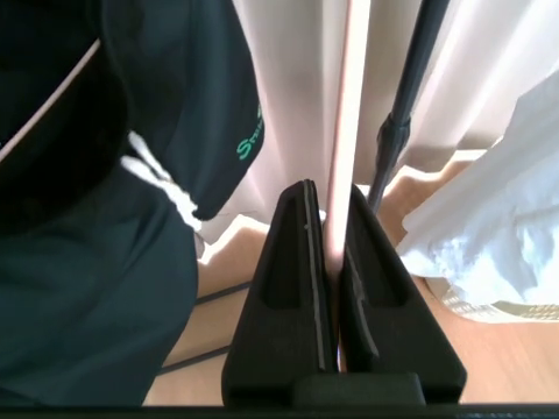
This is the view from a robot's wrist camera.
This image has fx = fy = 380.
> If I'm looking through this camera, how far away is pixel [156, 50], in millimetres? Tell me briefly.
The camera sees pixel [156, 50] at a depth of 307 millimetres.
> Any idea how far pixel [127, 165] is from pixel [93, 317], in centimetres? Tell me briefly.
The 3D distance between pixel [127, 165] and pixel [93, 317] comes to 20.1 centimetres.
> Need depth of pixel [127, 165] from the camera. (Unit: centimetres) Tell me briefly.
Relative to the camera, pixel [127, 165] sits at a depth of 29.1 centimetres.
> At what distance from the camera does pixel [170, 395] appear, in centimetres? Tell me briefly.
Looking through the camera, pixel [170, 395] is about 108.6 centimetres away.
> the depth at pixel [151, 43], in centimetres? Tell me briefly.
The z-distance from the camera to pixel [151, 43] is 29.9 centimetres.
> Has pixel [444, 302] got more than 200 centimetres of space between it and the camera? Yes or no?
No
